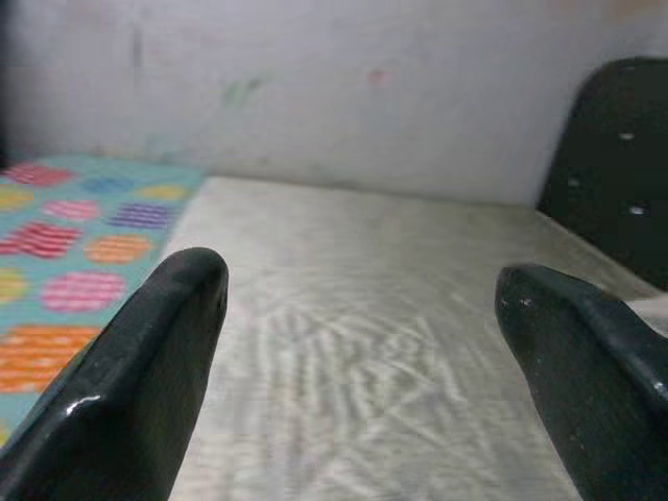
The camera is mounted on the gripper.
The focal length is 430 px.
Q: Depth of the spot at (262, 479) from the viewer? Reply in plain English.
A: The camera is 0.472 meters from the spot at (262, 479).
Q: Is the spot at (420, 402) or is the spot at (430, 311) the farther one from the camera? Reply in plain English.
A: The spot at (430, 311).
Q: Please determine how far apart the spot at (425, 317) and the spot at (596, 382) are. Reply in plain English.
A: About 0.763 meters.
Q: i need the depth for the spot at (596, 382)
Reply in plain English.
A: Looks like 0.067 meters.
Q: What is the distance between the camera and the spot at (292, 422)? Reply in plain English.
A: 0.547 meters.
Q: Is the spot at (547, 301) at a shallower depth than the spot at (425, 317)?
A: yes
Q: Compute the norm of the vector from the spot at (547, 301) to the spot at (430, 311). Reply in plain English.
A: Just about 0.774 meters.
